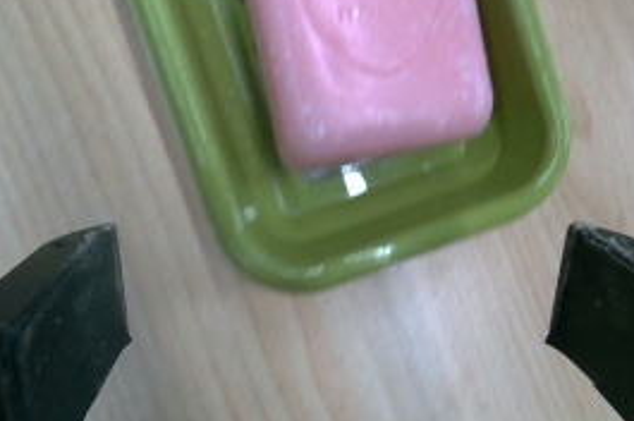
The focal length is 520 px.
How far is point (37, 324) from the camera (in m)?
0.067
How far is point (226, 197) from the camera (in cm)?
11.3
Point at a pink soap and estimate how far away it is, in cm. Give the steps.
Location: (362, 49)
Endpoints: (256, 67), (480, 25)
Size in pixels = sqrt((480 - 256)^2 + (67 - 25)^2) = 228 px
Physical size: about 5.1 cm
Depth = focal length * physical size / size in pixels = 520 * 5.1 / 228 = 11.6 cm
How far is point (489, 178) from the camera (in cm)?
12.6
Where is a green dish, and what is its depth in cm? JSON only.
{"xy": [331, 235], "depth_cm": 12.5}
